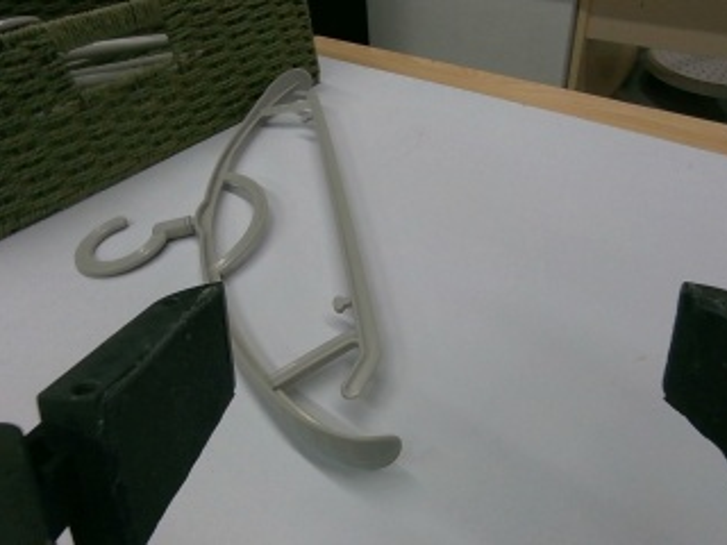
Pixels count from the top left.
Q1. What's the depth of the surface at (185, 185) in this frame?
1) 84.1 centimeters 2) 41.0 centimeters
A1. 2)

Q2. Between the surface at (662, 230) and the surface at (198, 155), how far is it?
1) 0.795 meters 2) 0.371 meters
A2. 2)

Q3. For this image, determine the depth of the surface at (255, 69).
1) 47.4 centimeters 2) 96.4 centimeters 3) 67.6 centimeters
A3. 1)

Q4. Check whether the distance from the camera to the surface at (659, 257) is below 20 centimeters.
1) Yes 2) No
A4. 2)

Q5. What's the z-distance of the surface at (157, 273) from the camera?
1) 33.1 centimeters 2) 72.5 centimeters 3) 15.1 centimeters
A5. 1)

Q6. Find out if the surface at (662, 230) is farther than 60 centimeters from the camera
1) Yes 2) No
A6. 2)

